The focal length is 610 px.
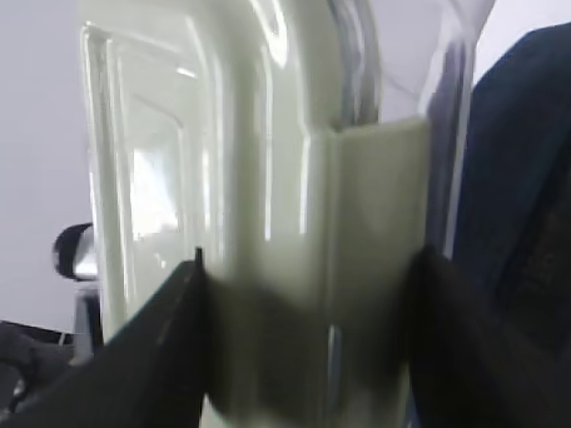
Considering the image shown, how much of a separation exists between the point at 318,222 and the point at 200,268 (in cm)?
2.9

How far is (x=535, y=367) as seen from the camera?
0.08m

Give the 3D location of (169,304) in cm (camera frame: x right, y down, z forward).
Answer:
(-1.8, 1.4, 9.9)

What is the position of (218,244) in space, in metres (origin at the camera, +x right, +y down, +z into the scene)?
(-0.011, 0.005, 0.105)

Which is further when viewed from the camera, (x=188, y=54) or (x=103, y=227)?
(x=103, y=227)

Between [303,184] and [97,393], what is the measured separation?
0.04m

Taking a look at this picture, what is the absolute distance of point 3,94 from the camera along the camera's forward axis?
2.341 feet

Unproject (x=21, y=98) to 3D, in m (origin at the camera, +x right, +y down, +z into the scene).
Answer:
(-0.300, -0.133, 0.715)

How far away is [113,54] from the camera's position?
0.14 meters

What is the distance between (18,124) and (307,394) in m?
0.72

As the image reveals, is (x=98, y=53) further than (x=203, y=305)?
Yes

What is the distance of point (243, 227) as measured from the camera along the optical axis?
10.1cm

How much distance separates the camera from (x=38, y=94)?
2.334ft

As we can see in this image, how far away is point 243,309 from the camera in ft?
0.34

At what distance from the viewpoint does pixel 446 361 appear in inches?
3.65

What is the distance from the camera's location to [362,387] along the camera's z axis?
106 mm

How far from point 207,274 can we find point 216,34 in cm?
4.2

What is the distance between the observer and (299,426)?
0.11 meters

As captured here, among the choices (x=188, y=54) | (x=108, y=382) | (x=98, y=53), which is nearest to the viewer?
(x=108, y=382)

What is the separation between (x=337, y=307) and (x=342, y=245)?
10 millimetres

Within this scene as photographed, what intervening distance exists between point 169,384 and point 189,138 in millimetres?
46

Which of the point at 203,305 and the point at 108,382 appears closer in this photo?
the point at 108,382

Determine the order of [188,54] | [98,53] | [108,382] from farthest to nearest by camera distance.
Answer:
[98,53]
[188,54]
[108,382]
